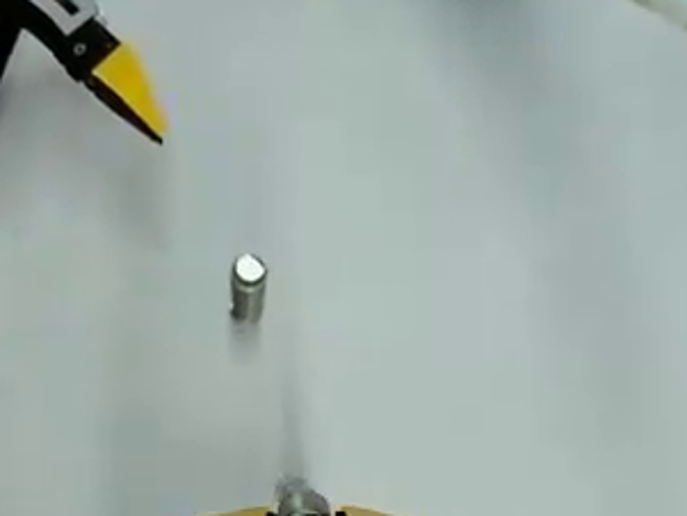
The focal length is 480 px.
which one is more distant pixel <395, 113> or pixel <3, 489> pixel <395, 113>
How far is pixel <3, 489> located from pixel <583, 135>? 47.6cm
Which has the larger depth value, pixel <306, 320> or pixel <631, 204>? pixel <631, 204>
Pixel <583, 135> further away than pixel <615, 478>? yes
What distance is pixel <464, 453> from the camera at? 24.2cm
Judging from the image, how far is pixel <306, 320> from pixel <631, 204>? 29.2cm
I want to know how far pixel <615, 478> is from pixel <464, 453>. 12.0cm
